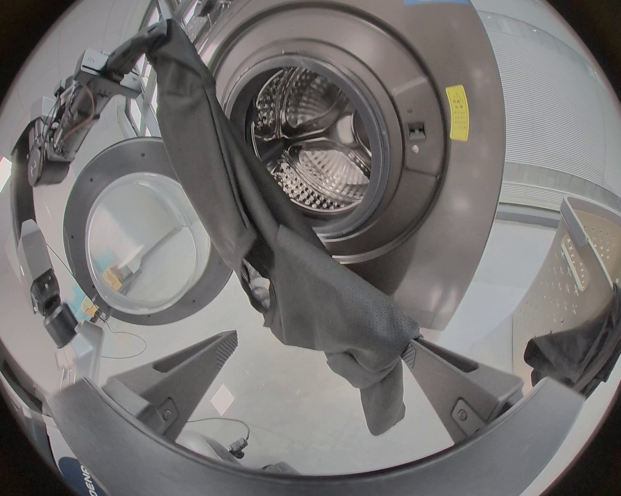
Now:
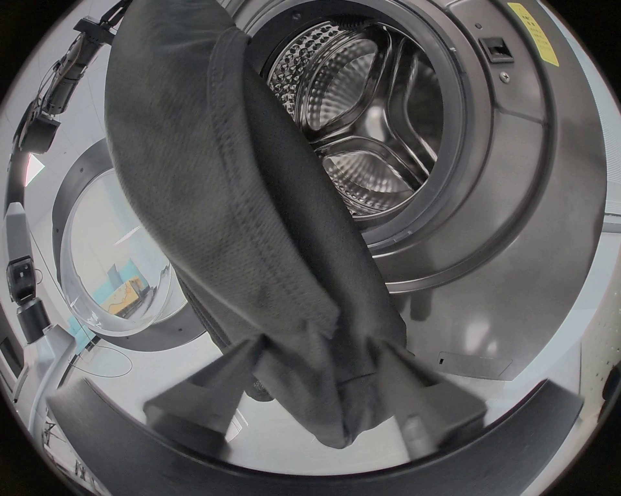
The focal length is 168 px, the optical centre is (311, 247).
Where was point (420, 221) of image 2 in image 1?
[357, 223]
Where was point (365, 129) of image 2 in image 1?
[336, 131]
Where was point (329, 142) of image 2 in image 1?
[305, 140]
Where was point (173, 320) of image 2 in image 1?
[188, 294]
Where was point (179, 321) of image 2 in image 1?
[193, 294]
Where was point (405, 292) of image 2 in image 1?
[352, 263]
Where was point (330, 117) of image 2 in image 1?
[306, 119]
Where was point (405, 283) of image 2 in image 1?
[351, 257]
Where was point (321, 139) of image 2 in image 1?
[299, 136]
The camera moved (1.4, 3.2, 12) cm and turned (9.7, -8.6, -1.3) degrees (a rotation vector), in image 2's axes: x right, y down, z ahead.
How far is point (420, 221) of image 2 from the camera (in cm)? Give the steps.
Same point in image 1: (357, 223)
Lens distortion: too large to triangulate
Estimated depth ≈ 14.0 cm
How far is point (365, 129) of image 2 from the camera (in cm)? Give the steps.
Same point in image 1: (336, 131)
Lens distortion: too large to triangulate
Estimated depth ≈ 35.4 cm
